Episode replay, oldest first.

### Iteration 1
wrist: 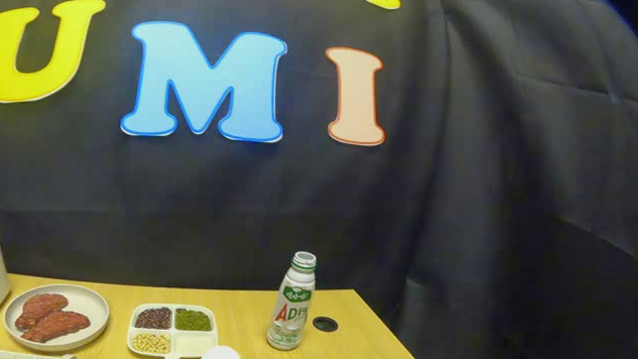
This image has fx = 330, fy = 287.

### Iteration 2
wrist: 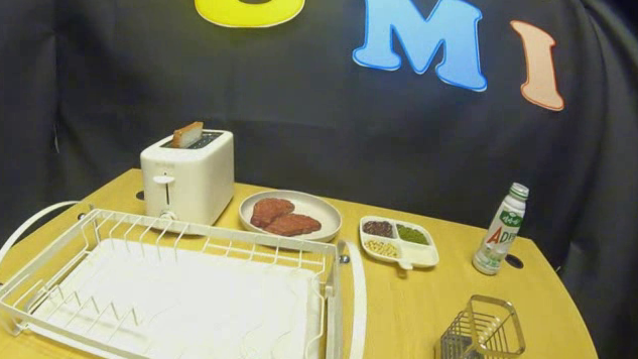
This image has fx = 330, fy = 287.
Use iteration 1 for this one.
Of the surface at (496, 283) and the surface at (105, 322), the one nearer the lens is the surface at (105, 322).
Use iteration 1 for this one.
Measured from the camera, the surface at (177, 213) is 67.2 cm away.
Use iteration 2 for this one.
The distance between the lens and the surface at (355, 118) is 79.7 cm.
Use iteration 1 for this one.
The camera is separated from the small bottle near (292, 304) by 49.1 cm.
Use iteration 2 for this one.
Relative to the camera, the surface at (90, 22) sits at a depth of 68.7 cm.
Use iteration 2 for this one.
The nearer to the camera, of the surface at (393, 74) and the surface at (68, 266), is the surface at (68, 266).
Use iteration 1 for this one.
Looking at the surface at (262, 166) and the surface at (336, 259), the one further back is the surface at (336, 259).
